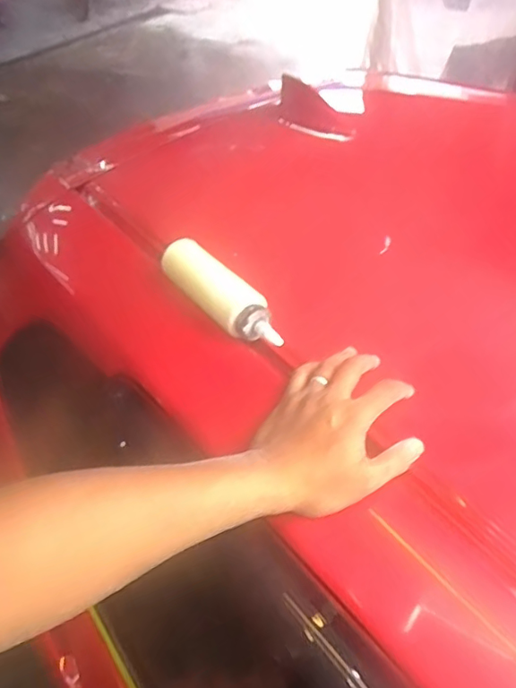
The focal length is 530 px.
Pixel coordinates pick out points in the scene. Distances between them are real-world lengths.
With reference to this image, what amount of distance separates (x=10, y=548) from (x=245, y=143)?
740mm

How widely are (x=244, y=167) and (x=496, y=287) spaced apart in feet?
1.649

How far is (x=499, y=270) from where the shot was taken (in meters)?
0.596

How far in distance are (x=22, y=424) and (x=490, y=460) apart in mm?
575

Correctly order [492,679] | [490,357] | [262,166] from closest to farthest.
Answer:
[492,679] → [490,357] → [262,166]

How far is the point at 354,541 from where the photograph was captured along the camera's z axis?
1.462 ft

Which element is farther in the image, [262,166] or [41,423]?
[262,166]

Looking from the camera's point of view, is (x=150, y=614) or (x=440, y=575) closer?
(x=440, y=575)

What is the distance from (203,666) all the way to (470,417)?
1.078 metres

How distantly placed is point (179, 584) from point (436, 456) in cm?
92.1

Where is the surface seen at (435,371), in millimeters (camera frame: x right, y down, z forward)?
(176, 27, 524)

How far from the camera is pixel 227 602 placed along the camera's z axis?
124.8 cm

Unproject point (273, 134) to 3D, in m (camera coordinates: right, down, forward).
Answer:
(0.026, -0.343, 0.871)

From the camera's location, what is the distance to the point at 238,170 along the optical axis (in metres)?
0.928

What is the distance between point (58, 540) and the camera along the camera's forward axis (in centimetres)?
32.5

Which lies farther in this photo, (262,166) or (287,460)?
(262,166)

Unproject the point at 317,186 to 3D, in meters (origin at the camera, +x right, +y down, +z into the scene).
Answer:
(0.109, -0.287, 0.968)

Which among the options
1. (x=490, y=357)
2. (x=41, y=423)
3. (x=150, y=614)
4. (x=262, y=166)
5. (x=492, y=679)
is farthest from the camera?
(x=150, y=614)

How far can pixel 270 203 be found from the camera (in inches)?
37.99

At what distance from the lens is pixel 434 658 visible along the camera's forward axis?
42.9 cm

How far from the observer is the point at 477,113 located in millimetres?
983

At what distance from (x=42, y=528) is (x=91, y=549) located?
0.036 m

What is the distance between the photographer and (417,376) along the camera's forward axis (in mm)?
523
